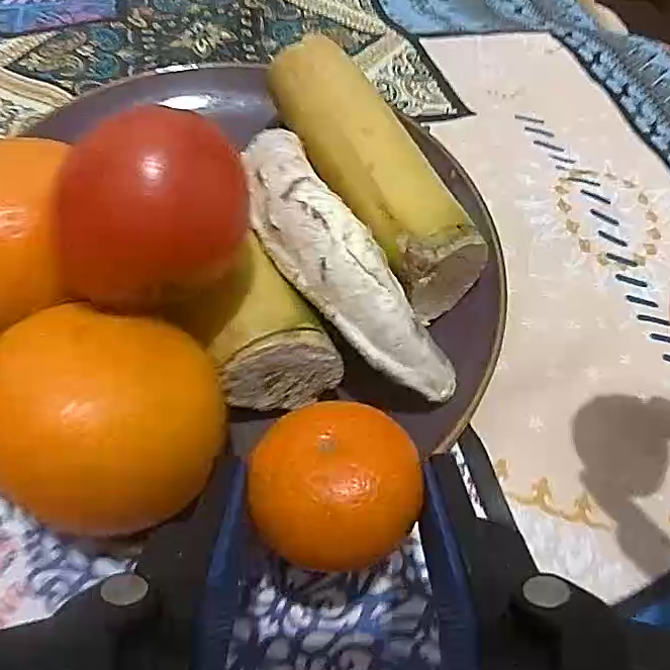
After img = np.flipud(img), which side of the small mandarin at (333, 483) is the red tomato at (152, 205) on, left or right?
Left.
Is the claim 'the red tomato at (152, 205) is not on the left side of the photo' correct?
No.
